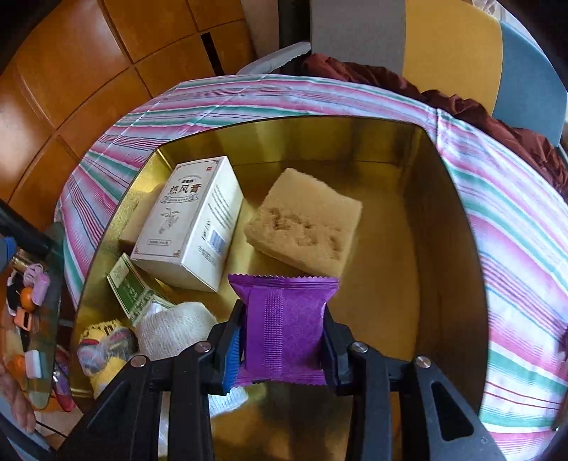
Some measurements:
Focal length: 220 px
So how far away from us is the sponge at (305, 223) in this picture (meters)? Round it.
0.14 m
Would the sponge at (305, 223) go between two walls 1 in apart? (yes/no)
no
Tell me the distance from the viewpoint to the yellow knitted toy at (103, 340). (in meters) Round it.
0.11 m
